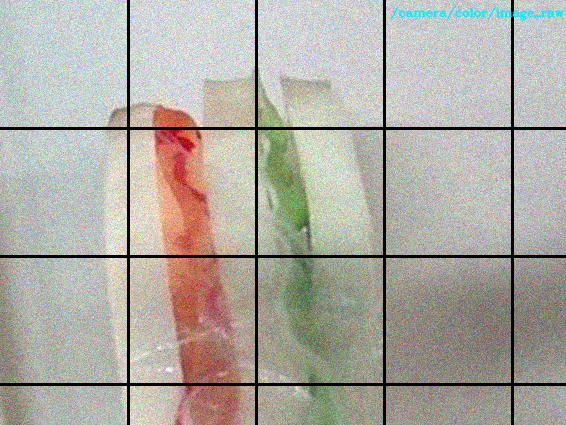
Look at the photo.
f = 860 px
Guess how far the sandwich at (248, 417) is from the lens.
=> about 5.4in
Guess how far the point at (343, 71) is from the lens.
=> about 9.5in
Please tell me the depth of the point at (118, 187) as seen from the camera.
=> about 6.2in
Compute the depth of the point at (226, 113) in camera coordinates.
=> about 6.7in
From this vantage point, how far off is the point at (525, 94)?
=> about 9.4in
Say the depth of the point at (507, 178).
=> about 9.5in
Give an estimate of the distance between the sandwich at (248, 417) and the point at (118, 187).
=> about 2.0in
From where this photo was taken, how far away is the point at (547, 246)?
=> about 9.5in
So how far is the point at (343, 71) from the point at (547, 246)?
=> about 3.0in
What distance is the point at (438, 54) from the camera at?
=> about 9.4in
